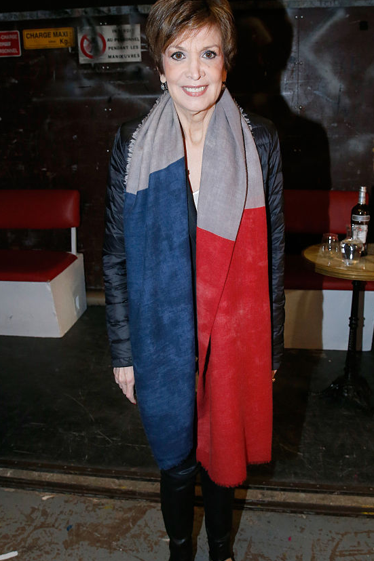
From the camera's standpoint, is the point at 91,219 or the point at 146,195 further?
the point at 91,219

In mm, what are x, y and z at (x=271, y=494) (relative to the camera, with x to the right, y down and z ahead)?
(381, 967, 2242)

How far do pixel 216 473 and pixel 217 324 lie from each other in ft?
1.69

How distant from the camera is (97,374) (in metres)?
3.35

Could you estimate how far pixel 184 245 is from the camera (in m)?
1.44

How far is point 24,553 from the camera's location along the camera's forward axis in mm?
1980

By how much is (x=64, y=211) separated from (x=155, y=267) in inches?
114

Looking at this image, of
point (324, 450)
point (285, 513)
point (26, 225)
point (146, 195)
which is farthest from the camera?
point (26, 225)

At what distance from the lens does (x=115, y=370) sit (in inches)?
66.9

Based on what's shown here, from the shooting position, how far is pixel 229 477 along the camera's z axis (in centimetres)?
162

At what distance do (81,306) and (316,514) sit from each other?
9.00 feet

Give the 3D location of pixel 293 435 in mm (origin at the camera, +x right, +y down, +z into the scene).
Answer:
(566, 827, 2643)

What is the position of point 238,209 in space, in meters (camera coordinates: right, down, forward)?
(0.15, -0.20, 1.45)

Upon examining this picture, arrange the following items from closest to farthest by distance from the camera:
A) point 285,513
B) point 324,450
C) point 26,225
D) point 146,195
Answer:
point 146,195
point 285,513
point 324,450
point 26,225

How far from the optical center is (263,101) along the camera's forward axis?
3935mm

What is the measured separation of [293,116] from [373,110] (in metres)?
0.60

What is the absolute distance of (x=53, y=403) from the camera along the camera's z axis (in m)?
3.01

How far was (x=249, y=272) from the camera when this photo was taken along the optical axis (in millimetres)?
1513

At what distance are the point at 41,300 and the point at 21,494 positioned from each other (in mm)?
1714

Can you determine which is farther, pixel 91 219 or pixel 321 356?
pixel 91 219

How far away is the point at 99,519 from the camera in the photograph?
212cm

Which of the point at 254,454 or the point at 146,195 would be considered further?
the point at 254,454

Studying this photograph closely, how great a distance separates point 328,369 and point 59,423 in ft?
5.73
